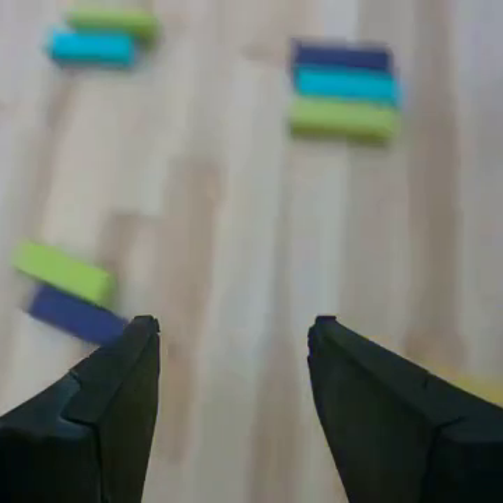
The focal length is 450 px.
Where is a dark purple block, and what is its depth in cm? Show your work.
Pixel: (60, 309)
Opposite edges: (70, 332), (84, 300)
Span in pixels = sqrt((84 - 70)^2 + (332 - 300)^2) = 35 px
Physical span ≈ 2.4 cm
Depth = focal length * physical span / span in pixels = 450 * 2.4 / 35 = 30.9 cm
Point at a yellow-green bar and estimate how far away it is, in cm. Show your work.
Pixel: (322, 118)
Opposite edges: (289, 115), (397, 123)
Span in pixels = sqrt((397 - 289)^2 + (123 - 115)^2) = 108 px
Physical span ≈ 7.8 cm
Depth = focal length * physical span / span in pixels = 450 * 7.8 / 108 = 32.5 cm
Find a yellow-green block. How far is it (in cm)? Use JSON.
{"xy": [80, 278], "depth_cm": 32.4}
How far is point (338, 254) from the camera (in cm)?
32.2
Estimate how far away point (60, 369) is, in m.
0.32
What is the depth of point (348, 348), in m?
0.09
